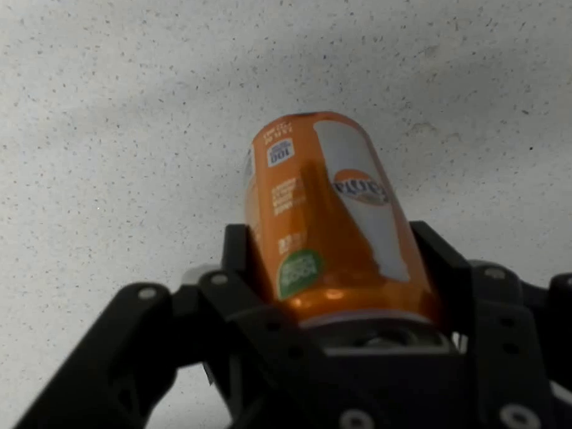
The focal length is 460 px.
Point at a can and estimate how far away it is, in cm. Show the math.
Location: (322, 216)
Edges: (255, 254), (398, 203)
Size in pixels = sqrt((398 - 255)^2 + (254 - 203)^2) = 152 px
Physical size ≈ 4.9 cm
Depth = focal length * physical size / size in pixels = 460 * 4.9 / 152 = 14.8 cm
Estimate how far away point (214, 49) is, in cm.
33.1
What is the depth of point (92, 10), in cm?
31.1
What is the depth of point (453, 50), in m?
0.348
